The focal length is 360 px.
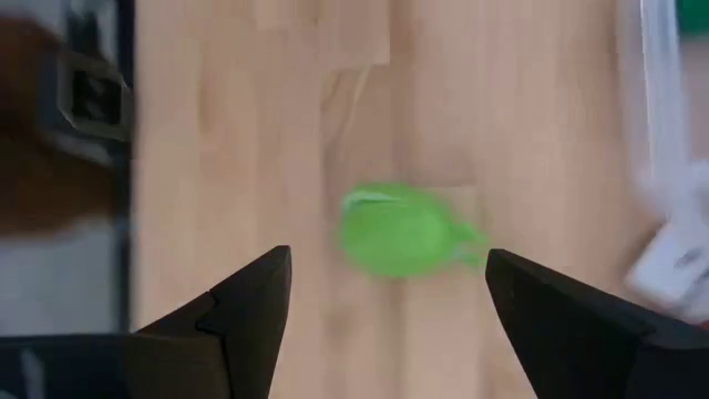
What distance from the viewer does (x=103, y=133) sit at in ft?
0.816

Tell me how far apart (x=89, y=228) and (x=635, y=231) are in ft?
1.210

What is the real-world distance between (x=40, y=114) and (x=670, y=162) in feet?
1.208

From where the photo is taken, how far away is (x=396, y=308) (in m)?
0.219

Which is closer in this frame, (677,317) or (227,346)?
(227,346)

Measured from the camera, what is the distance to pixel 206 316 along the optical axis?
0.064 metres

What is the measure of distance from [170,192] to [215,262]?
63 millimetres

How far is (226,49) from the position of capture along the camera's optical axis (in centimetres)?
25.6

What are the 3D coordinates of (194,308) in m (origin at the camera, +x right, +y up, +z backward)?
(-0.029, -0.020, -0.067)

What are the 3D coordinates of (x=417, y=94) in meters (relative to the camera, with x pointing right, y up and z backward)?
(0.041, 0.066, -0.220)

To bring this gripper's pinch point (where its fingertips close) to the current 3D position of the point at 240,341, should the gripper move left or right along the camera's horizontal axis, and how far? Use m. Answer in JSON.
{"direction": "left", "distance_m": 0.031}

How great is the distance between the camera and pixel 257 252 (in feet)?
0.801

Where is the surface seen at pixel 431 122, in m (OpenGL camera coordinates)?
(0.049, 0.049, -0.217)

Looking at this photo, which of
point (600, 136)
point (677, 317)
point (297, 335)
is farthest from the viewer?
point (297, 335)

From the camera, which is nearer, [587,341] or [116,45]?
[587,341]

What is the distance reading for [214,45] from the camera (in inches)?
10.19

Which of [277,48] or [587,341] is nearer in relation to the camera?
[587,341]

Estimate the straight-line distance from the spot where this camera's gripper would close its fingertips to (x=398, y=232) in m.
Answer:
0.069

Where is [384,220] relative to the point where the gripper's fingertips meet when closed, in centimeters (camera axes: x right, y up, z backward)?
(0.6, 1.0, -6.9)

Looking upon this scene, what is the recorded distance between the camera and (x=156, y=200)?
267mm

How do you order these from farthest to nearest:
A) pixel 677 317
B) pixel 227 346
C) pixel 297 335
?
pixel 297 335
pixel 677 317
pixel 227 346

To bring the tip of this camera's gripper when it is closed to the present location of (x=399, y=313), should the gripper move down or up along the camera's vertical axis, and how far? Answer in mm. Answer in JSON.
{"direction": "down", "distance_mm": 48}

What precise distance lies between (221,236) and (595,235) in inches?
9.11

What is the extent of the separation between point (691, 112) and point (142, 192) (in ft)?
1.137

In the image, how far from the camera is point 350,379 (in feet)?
0.738

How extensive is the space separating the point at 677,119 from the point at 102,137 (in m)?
0.352

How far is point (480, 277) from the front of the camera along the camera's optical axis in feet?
0.680
